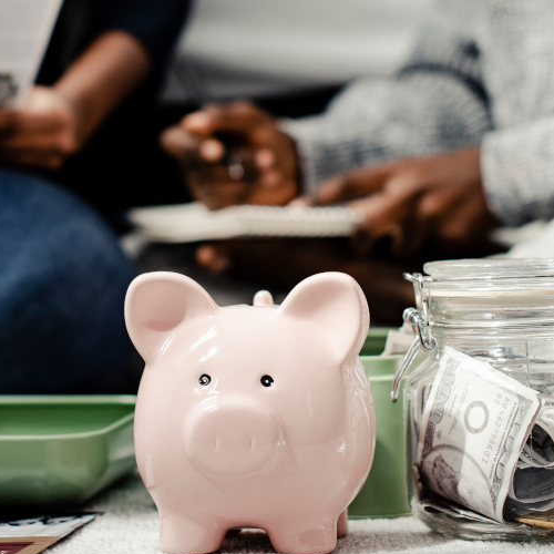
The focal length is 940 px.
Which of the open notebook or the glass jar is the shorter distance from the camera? the glass jar
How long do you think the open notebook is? 204 mm
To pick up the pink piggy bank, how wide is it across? 120 mm
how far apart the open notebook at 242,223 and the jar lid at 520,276 381 mm
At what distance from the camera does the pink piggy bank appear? 439 mm
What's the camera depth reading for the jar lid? 474 mm
